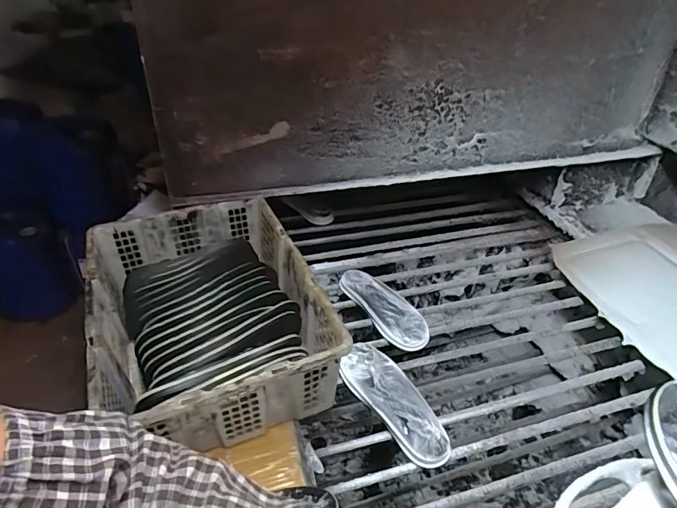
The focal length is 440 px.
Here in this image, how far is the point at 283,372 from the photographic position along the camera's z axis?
60.2cm

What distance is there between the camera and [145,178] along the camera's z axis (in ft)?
4.413

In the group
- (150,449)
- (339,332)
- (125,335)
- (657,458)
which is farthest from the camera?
(125,335)

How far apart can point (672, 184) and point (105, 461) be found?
1.744 metres

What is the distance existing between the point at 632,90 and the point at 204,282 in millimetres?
1169

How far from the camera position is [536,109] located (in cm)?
109.3

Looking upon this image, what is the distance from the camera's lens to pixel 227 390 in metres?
0.577

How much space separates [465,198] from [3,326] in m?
1.820

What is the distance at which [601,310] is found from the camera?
99.0cm

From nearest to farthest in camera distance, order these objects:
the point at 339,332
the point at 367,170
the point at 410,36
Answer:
1. the point at 339,332
2. the point at 410,36
3. the point at 367,170

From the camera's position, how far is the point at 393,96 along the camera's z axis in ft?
3.200

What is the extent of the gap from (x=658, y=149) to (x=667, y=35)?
0.310m

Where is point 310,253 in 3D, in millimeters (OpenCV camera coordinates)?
(-76, -1, 1214)

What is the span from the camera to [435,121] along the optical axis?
3.384 feet

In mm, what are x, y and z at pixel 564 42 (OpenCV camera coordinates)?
(513, -481, 1002)

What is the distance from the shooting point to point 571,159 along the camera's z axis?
4.020ft

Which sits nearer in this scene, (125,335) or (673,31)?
(125,335)

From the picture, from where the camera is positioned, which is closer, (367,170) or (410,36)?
(410,36)

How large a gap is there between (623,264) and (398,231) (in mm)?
570

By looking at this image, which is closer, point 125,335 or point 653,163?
point 125,335

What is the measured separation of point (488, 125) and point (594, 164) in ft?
1.337

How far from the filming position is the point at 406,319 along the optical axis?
0.949 meters

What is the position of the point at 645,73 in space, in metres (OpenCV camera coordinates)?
(0.786, -0.461, 1.127)
